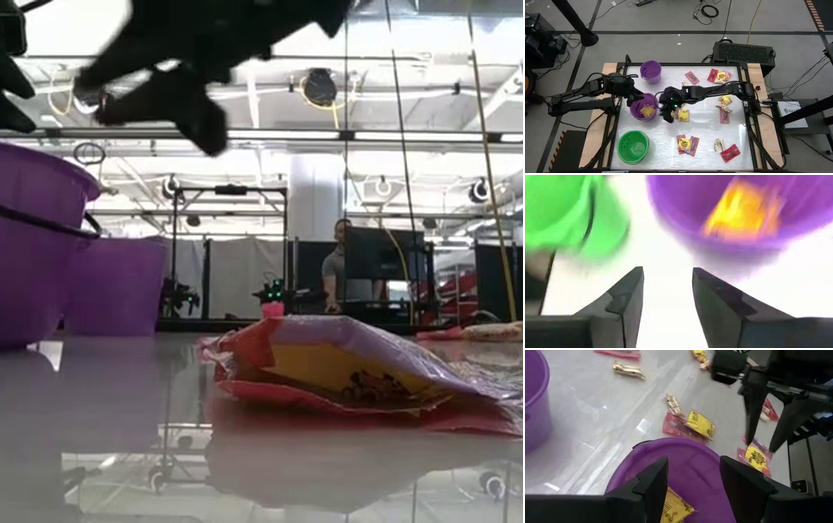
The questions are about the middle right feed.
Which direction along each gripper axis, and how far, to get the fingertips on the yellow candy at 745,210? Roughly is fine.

99 millimetres right, 10 millimetres up, 128 millimetres forward

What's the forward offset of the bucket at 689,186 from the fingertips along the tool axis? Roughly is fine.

141 millimetres

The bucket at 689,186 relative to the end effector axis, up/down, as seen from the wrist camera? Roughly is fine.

35 millimetres up

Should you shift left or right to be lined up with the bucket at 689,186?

Right

